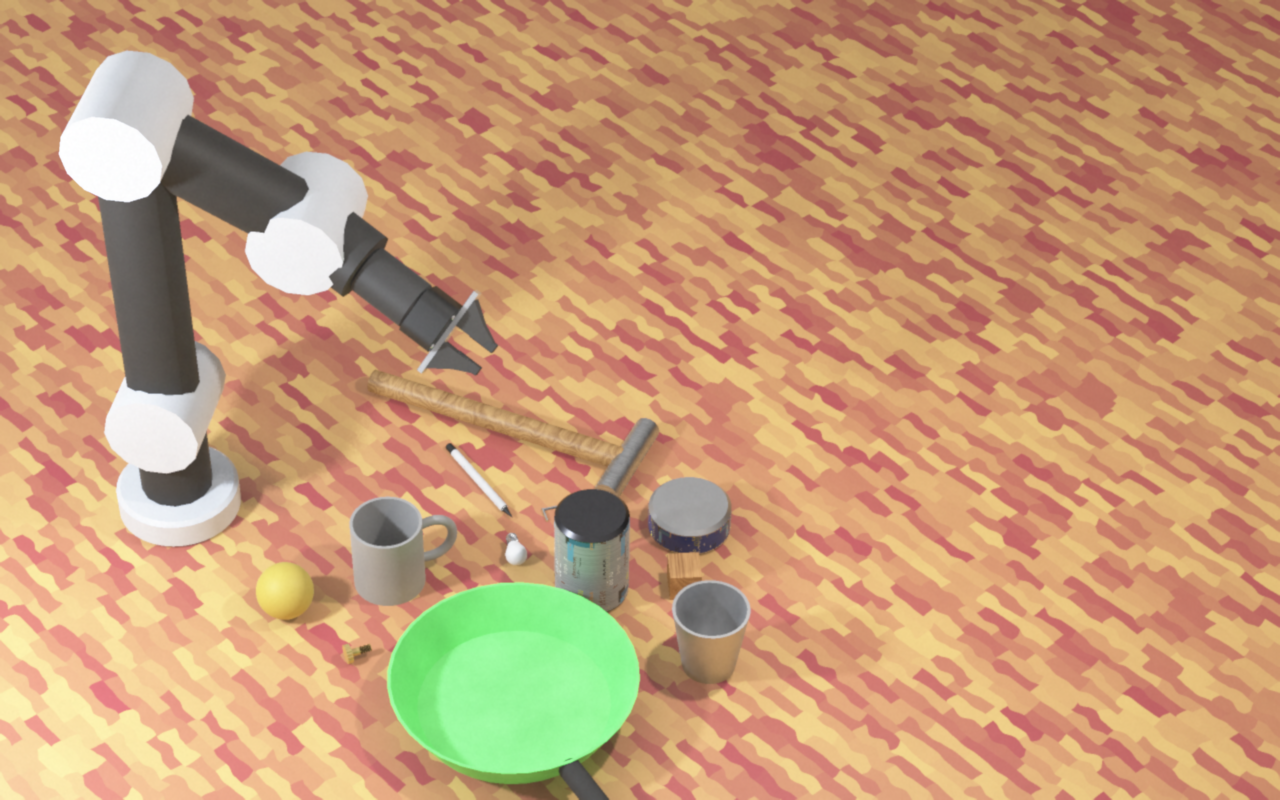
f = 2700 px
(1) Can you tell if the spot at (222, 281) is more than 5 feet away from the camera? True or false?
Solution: true
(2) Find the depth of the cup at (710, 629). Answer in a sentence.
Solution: From the lens, the cup at (710, 629) is about 8.7 feet away.
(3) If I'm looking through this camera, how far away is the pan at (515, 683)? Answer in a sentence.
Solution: The depth of the pan at (515, 683) is 8.6 feet.
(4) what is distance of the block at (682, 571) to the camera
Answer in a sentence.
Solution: The block at (682, 571) appears at a camera distance of 8.8 feet.
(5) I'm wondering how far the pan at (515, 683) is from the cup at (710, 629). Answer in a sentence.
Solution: The segment joining the cup at (710, 629) and the pan at (515, 683) has a length of 0.7 feet.
